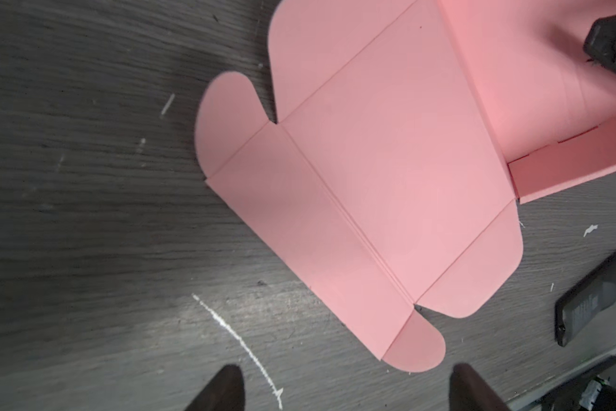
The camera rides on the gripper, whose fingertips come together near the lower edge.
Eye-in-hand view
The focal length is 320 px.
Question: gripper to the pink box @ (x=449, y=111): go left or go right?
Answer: Right

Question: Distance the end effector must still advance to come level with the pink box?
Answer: Around 126 millimeters

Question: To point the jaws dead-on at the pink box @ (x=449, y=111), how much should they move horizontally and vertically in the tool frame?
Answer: Right by 65 millimeters; up by 48 millimeters

